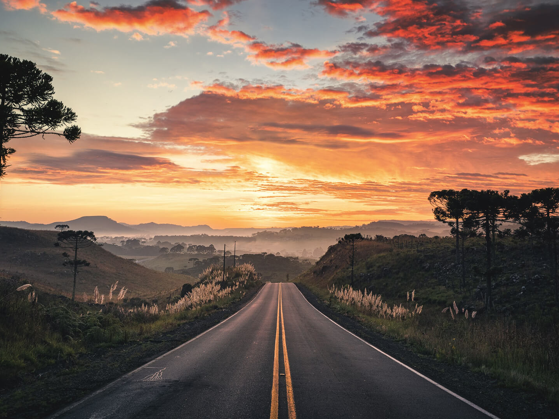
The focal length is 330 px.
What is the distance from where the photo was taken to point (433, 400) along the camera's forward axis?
720 cm

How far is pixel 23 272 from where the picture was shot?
69.3 meters

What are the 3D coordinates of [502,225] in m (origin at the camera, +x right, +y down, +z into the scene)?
(23.01, 1.74, 33.72)

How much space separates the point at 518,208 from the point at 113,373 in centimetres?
3710

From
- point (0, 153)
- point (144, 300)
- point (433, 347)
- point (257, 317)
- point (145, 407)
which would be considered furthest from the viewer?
point (144, 300)

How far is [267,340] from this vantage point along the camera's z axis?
14244mm

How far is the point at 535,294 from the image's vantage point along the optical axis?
31917mm

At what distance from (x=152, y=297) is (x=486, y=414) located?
2364 inches

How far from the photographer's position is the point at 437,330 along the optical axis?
15876 mm

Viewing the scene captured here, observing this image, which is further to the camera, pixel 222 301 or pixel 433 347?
pixel 222 301

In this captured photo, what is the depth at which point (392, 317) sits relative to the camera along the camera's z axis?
2158cm

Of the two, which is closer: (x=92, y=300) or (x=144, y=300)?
(x=92, y=300)

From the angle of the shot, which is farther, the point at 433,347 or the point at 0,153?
the point at 0,153

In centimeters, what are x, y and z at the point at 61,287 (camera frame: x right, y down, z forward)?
(-4361, 1567, 6547)

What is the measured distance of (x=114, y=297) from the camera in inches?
2499

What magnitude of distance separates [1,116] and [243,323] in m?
16.7

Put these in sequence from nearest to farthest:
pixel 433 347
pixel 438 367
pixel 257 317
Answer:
pixel 438 367, pixel 433 347, pixel 257 317

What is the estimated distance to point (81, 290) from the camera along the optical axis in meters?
68.2

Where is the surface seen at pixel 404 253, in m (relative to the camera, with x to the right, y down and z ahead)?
(20.68, 7.30, 54.09)

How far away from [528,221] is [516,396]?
104 ft

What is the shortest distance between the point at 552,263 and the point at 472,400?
39.3 meters

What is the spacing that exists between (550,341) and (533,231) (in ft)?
88.0

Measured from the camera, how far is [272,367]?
9.60m
